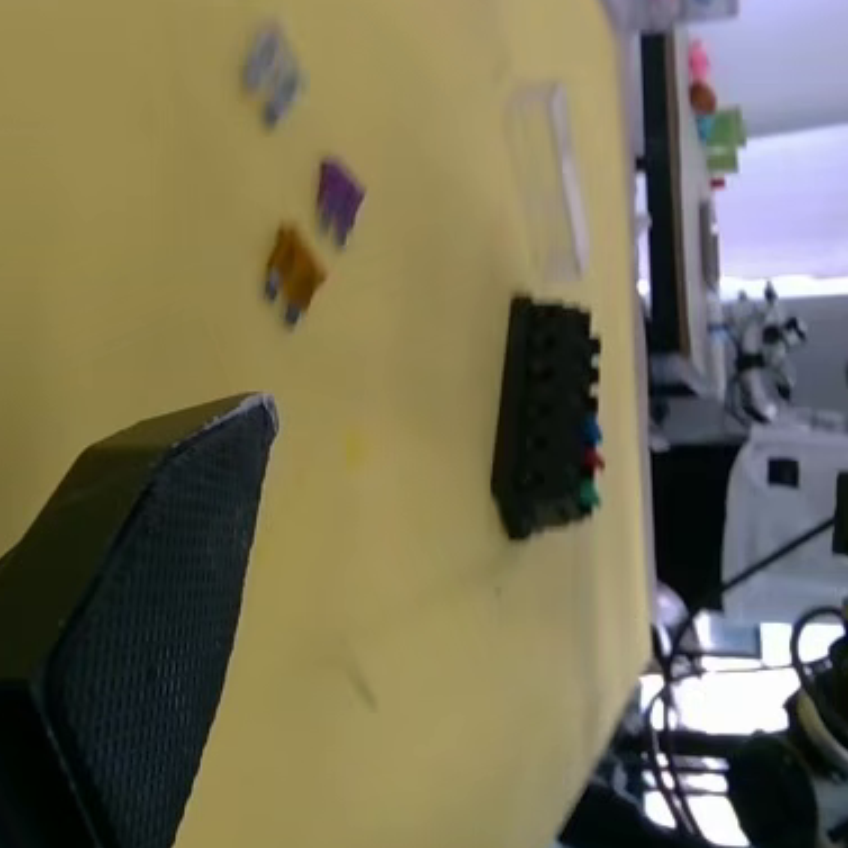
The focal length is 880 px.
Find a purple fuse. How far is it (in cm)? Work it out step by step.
Location: (338, 201)
Edges: (335, 238), (344, 167)
Apparent size = sqrt((344 - 335)**2 + (238 - 167)**2) = 72 px
Real size ~ 1.8 cm
Distance = focal length * real size / apparent size = 880 * 1.8 / 72 = 22.0 cm
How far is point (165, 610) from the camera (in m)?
0.072
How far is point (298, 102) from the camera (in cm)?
19.6
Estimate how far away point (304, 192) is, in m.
0.199
